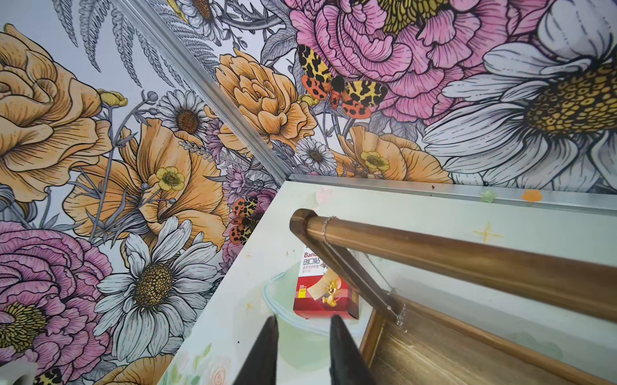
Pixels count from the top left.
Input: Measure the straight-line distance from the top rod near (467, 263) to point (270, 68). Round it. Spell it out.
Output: Forty-two centimetres
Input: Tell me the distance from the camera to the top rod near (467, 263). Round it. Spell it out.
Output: Ten centimetres
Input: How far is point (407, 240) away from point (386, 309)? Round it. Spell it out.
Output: Twenty-two centimetres
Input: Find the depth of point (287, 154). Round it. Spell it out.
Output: Sixty-six centimetres
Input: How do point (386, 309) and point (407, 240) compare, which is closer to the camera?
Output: Point (407, 240)
